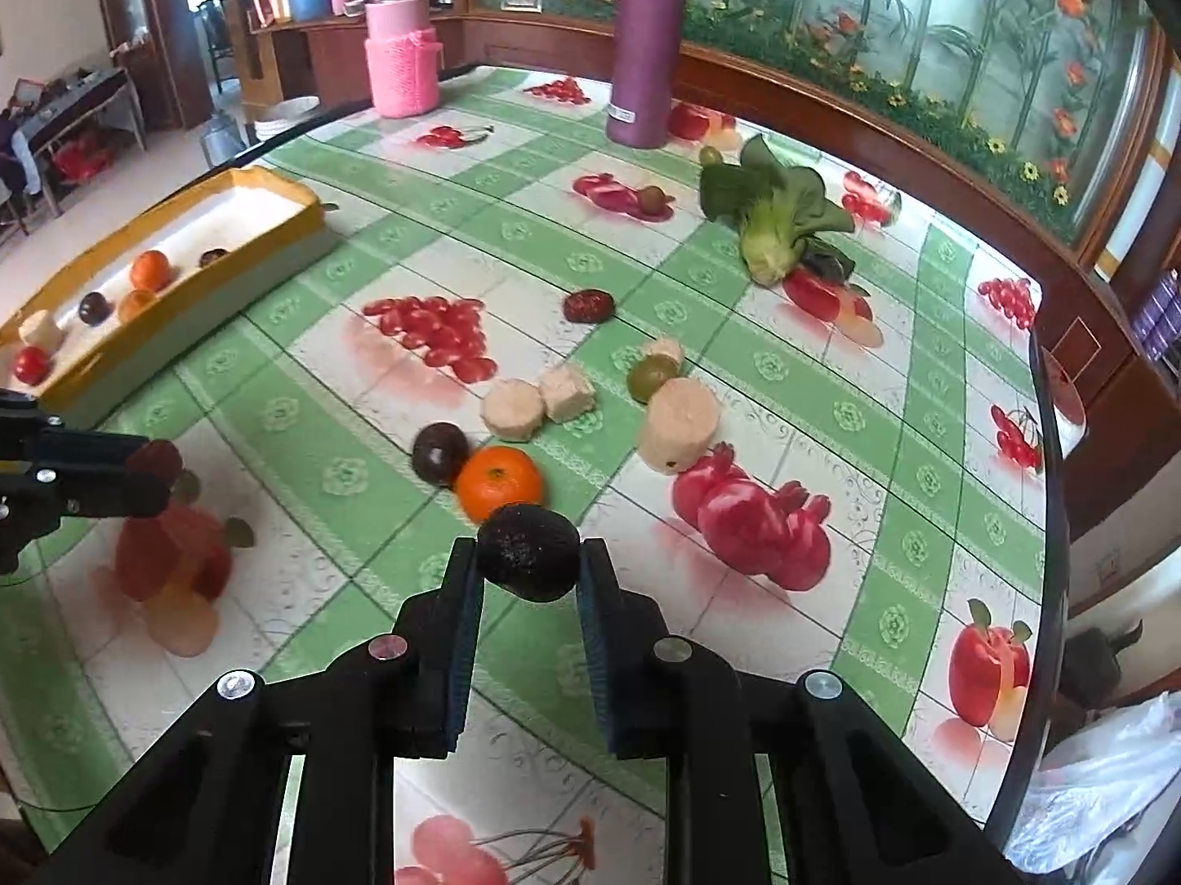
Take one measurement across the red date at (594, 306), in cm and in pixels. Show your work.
Real size ≈ 3.0 cm
Edge pixels: (562, 306), (616, 306)
Size in the image = 616 − 562 = 54 px
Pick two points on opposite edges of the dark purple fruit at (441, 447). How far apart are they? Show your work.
Real size ≈ 2.8 cm
Edge pixels: (423, 481), (455, 424)
Size in the image = √((455 − 423)² + (481 − 424)²) = 65 px
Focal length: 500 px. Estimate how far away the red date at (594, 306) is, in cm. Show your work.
Distance from the camera = focal length × real size / size in the image = 500 × 3.0 / 54 = 27.8 cm
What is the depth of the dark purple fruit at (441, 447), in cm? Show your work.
Distance from the camera = focal length × real size / size in the image = 500 × 2.8 / 65 = 21.5 cm
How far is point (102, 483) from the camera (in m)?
0.120
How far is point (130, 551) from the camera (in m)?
0.189
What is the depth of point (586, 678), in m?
0.174
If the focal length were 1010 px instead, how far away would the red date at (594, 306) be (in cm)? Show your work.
Distance from the camera = focal length × real size / size in the image = 1010 × 3.0 / 54 = 56.1 cm
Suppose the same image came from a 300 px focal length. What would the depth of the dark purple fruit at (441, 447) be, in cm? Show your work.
Distance from the camera = focal length × real size / size in the image = 300 × 2.8 / 65 = 12.9 cm
